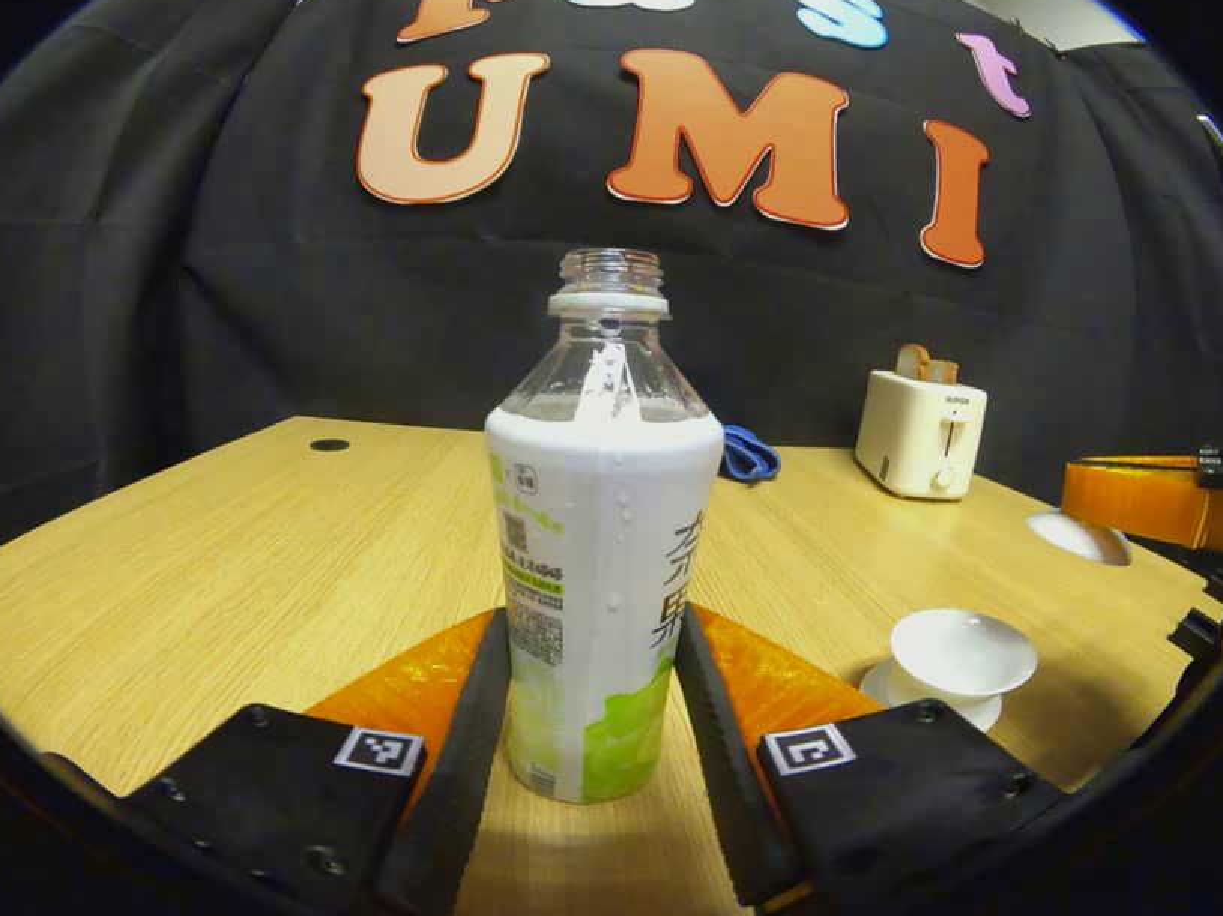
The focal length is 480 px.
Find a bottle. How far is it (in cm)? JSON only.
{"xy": [606, 434], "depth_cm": 8.8}
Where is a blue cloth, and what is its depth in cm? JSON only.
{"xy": [751, 461], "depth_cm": 52.8}
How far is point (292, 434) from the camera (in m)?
0.568
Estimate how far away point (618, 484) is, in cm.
8.9
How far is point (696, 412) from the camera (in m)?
0.100
